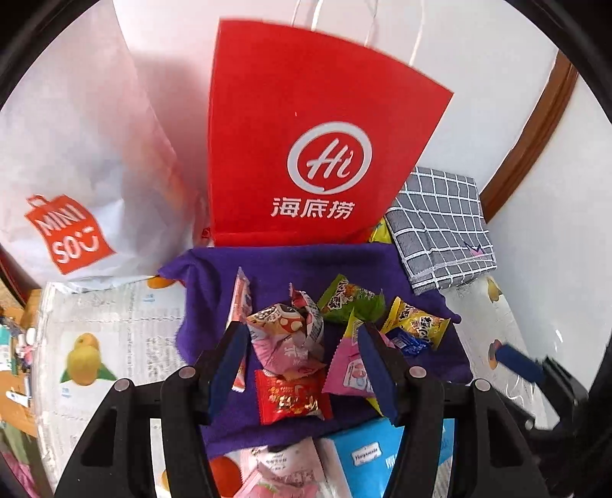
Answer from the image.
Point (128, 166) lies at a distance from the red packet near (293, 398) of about 10 inches.
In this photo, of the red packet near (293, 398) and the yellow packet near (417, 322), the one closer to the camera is the red packet.
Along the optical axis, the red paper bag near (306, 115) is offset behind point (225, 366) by 3 inches.
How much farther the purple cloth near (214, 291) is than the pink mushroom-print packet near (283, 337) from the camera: 2 inches.
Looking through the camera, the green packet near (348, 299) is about 10 inches away.
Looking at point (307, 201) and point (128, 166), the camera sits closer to point (128, 166).
